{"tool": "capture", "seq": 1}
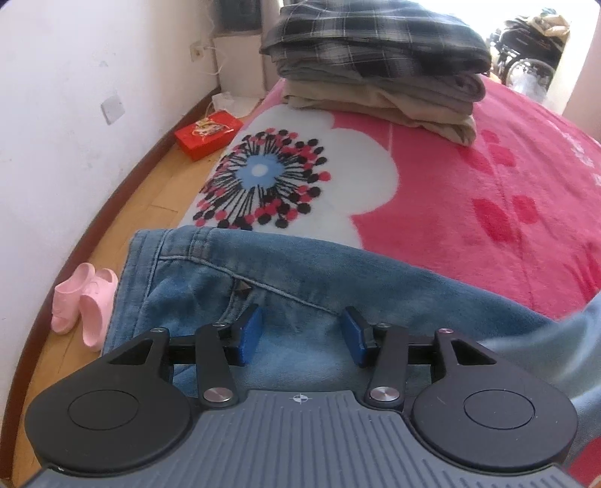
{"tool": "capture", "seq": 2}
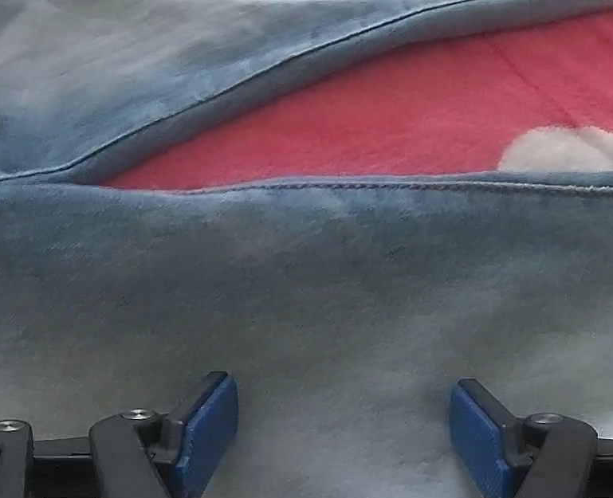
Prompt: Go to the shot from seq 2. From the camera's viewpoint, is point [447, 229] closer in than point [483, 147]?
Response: Yes

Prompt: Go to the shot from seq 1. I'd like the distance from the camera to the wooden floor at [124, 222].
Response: Approximately 83.3 centimetres

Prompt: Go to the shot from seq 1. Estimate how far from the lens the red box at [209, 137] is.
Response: Approximately 98.1 centimetres

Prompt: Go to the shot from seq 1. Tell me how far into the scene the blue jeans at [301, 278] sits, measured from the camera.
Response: Approximately 15.5 centimetres

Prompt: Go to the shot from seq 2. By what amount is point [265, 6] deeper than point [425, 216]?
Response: Approximately 8.3 centimetres

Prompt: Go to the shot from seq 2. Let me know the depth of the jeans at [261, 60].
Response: Approximately 23.8 centimetres

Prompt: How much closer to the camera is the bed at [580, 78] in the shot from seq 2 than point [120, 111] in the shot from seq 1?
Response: 48.3 centimetres

